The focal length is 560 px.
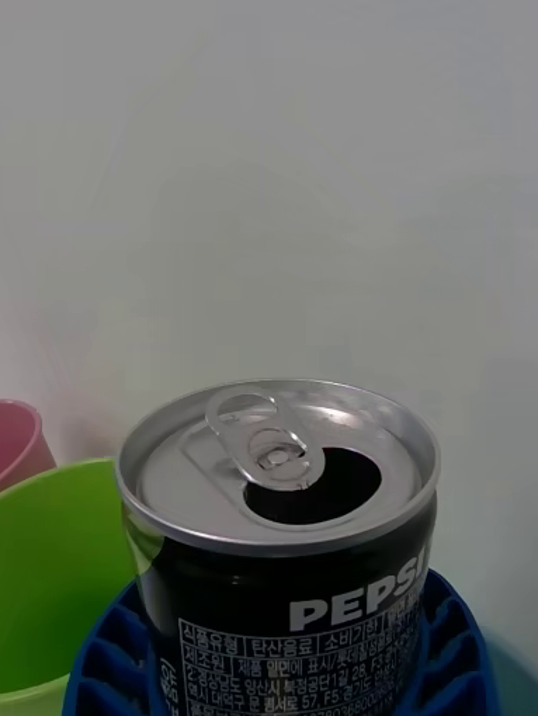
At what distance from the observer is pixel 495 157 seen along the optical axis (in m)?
0.213

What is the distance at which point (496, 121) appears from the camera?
207 millimetres

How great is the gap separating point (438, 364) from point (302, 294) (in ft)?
0.252

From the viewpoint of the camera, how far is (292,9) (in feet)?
0.759

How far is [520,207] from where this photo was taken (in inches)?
8.44

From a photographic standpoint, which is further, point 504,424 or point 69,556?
point 69,556

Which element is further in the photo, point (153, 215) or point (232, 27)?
point (153, 215)

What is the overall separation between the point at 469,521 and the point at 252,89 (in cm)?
24.0

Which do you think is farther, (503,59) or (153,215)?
(153,215)

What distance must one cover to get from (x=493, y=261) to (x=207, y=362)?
182 mm

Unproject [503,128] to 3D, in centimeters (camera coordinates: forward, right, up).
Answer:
(20.7, 8.7, 8.5)

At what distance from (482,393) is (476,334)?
0.030 metres

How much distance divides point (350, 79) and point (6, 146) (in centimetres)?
25.8

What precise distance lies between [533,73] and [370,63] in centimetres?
6.2

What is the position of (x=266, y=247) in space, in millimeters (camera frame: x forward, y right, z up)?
(287, -1, 56)

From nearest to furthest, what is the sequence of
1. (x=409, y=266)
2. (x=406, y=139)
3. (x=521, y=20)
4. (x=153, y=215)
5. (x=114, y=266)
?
(x=521, y=20) → (x=406, y=139) → (x=409, y=266) → (x=153, y=215) → (x=114, y=266)

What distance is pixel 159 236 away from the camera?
0.324 metres

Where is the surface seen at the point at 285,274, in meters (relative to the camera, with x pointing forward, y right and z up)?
(0.287, 0.009, 0.042)

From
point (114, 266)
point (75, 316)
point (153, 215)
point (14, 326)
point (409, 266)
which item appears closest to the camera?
point (409, 266)

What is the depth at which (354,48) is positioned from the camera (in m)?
0.224

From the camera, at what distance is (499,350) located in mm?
242

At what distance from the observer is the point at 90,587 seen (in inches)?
15.27

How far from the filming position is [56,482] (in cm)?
36.0
